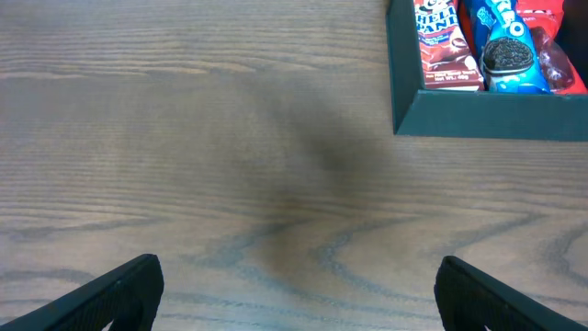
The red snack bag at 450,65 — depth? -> ~28.7 cm
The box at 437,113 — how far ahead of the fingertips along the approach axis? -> ~20.3 cm
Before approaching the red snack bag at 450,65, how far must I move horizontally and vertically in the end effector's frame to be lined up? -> 15.0 cm to the right and 3.3 cm up
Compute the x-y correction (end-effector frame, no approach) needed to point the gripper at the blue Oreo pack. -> 18.9 cm to the right and 5.7 cm up
